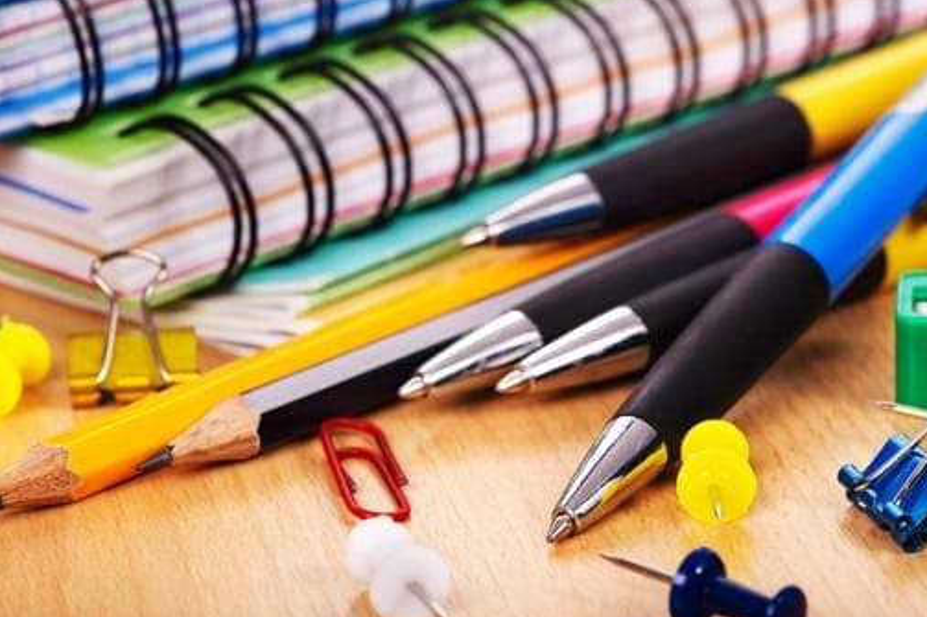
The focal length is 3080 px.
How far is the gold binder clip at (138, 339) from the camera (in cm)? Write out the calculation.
Endpoints: (129, 249), (129, 402)
True span: about 2.1 cm
Span in the image = 402 - 249 = 153 px
Distance = focal length * true span / span in the image = 3080 * 2.1 / 153 = 42.3 cm
